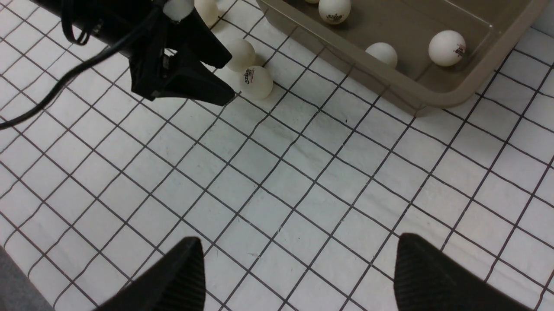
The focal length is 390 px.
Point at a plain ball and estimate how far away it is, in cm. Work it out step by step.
Location: (447, 44)
Edges: (447, 30), (447, 66)
Span in the image = 66 - 30 = 36 px
Real span ~ 4.0 cm
Depth = focal length * real span / span in the image = 390 * 4.0 / 36 = 43.3 cm
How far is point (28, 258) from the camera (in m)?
0.43
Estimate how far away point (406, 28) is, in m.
0.50
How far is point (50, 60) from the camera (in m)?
0.52
